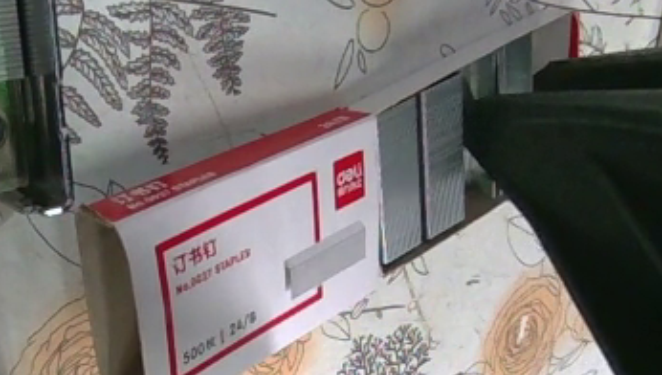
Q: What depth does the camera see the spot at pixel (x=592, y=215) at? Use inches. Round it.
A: Roughly 7 inches from the viewpoint.
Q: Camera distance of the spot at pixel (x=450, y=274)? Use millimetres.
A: 223 millimetres or so.
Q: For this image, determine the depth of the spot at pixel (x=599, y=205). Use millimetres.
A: Its depth is about 178 millimetres.
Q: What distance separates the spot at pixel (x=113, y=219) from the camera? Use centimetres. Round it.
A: About 12 centimetres.
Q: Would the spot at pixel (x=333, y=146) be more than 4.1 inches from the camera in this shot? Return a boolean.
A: True
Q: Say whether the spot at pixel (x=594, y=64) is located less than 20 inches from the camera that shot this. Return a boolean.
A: True
